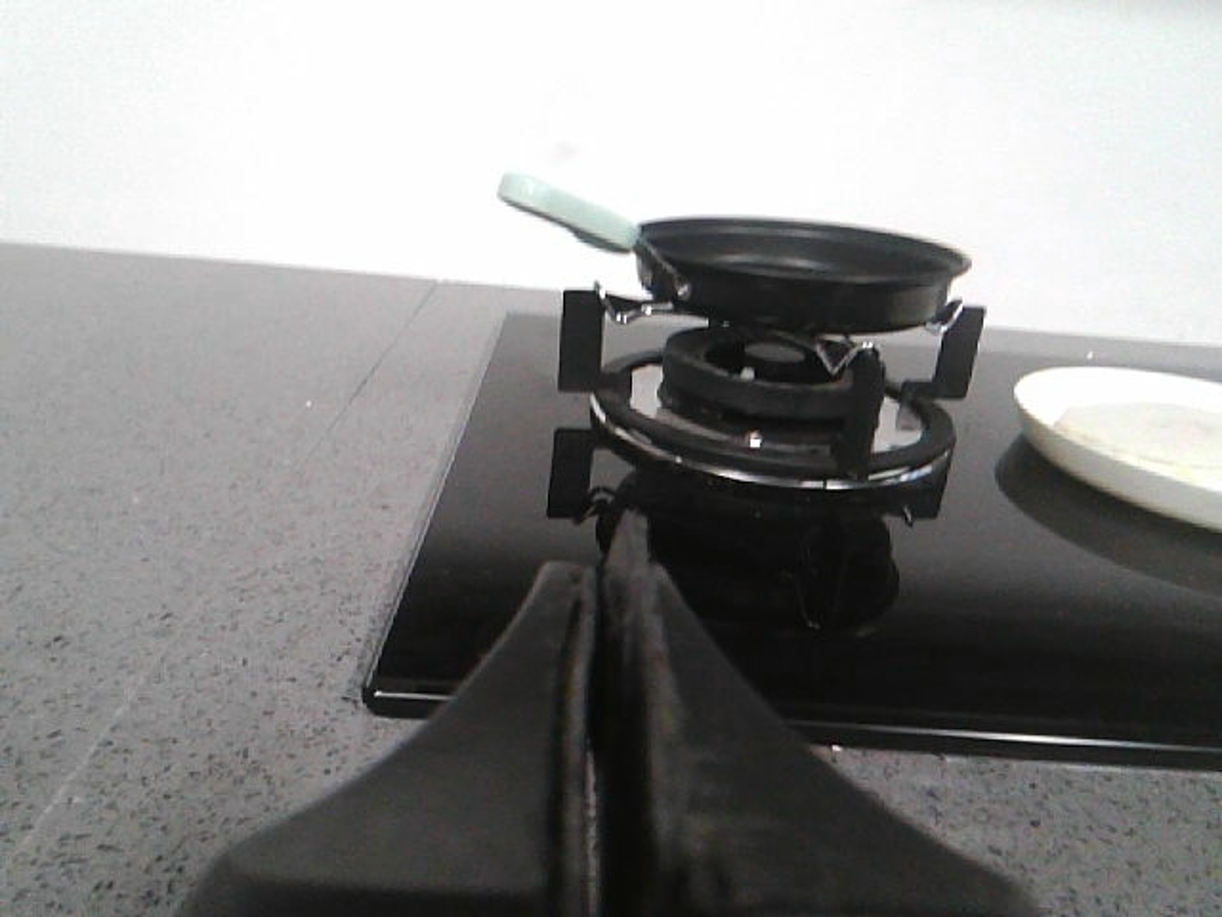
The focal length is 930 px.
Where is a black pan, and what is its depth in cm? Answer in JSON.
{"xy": [860, 295], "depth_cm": 36.7}
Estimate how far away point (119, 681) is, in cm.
25.3
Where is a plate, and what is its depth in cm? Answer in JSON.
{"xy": [1131, 430], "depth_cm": 48.1}
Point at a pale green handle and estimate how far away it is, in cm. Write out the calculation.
Location: (596, 224)
Edges: (500, 181), (636, 243)
Apparent span = √((636 - 500)² + (243 - 181)²) = 149 px
Physical span ≈ 6.0 cm
Depth = focal length × physical span / apparent span = 930 × 6.0 / 149 = 37.4 cm
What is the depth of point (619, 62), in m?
0.666
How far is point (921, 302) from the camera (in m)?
0.381
